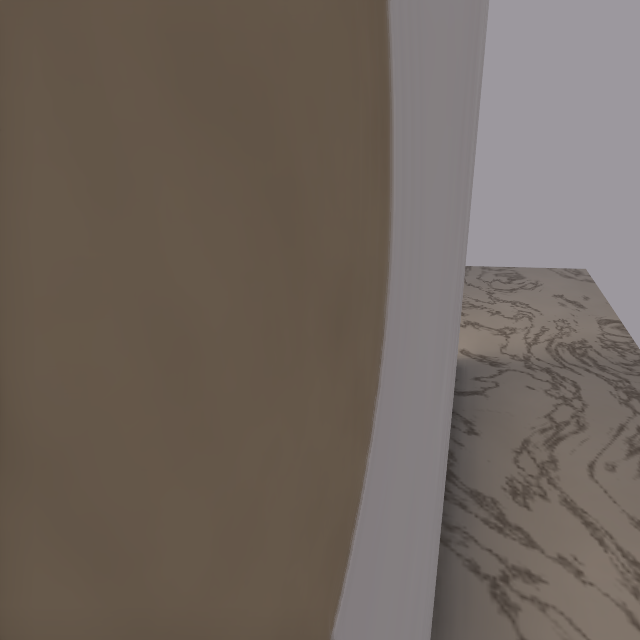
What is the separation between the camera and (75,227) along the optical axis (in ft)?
0.39

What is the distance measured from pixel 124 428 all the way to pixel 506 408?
1.36 metres

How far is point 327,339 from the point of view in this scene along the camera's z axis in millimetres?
353

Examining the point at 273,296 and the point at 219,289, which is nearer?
the point at 219,289

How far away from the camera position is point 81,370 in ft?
0.41

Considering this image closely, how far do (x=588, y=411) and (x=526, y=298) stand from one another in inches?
35.32

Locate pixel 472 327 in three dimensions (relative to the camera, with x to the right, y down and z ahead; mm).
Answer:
(764, 38, 1742)

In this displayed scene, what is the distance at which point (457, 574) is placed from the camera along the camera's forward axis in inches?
31.98

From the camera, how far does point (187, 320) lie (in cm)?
17.0

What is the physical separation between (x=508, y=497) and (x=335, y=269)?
955 millimetres

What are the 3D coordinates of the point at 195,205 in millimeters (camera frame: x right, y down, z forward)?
(-60, -56, 169)

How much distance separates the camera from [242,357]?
0.22 m

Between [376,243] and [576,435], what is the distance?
1.07 metres

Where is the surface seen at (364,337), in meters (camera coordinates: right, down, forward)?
(0.063, 0.025, 0.488)

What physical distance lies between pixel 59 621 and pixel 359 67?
47.3 centimetres

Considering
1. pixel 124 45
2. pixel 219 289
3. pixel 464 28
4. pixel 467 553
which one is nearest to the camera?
pixel 464 28

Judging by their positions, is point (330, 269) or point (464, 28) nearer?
point (464, 28)

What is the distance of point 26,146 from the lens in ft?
0.34

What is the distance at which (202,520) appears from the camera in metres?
0.19

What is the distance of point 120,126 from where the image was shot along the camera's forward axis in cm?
13.0

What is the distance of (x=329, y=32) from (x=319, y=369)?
0.30 metres

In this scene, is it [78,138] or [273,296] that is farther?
[273,296]

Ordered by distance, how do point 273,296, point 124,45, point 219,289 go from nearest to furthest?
point 124,45
point 219,289
point 273,296
